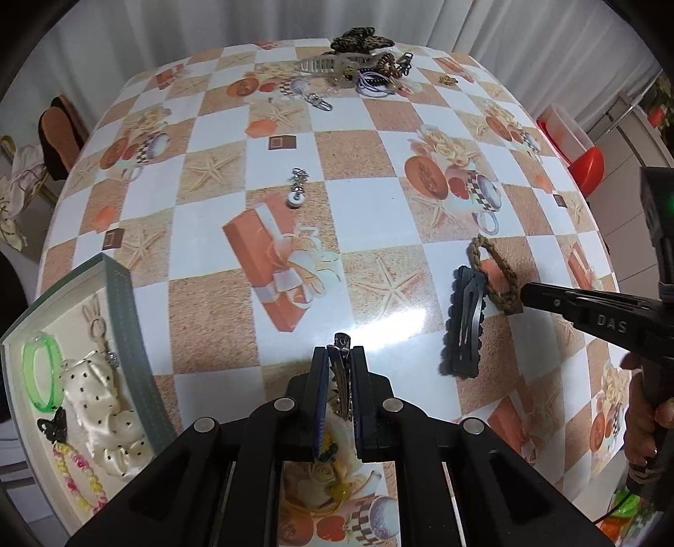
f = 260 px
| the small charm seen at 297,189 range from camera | 19.0 centimetres |
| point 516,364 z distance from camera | 17.2 centimetres |
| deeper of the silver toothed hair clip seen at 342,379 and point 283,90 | point 283,90 |
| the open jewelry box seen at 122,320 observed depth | 12.6 centimetres |
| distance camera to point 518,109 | 30.0 centimetres |
